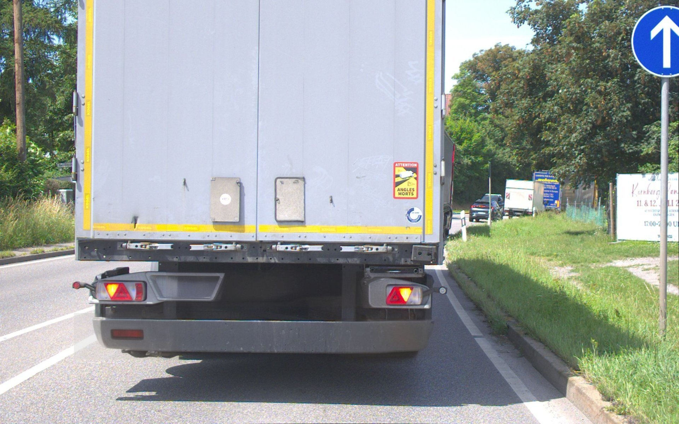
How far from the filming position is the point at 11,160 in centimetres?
3240

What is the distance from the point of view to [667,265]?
25626 millimetres

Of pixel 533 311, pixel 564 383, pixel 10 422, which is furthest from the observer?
pixel 533 311

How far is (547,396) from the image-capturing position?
30.3 ft

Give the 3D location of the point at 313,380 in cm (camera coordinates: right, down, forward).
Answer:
(-19, 139, 982)

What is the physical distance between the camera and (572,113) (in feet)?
119

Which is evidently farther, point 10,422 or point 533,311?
point 533,311

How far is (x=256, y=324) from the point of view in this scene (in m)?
9.55

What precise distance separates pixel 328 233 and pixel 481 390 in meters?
1.98

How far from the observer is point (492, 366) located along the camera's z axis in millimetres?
10696

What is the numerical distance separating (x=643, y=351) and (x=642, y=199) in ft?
76.9

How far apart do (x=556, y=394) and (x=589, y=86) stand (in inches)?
1099

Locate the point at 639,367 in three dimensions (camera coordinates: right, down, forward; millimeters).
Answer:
(2134, 1125, 8562)

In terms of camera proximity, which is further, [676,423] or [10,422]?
[10,422]

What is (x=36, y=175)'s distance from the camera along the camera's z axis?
3337 centimetres

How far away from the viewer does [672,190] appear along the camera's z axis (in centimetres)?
3140

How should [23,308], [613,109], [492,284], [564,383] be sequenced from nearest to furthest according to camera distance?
[564,383] < [23,308] < [492,284] < [613,109]

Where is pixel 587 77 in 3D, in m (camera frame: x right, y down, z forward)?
(7.37, -3.79, 35.66)

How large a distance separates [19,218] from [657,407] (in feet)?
74.6

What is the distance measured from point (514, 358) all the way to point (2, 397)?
15.5 ft

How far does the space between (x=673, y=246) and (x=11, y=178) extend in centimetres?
1664

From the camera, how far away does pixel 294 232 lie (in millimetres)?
8234

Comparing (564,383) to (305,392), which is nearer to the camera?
(305,392)
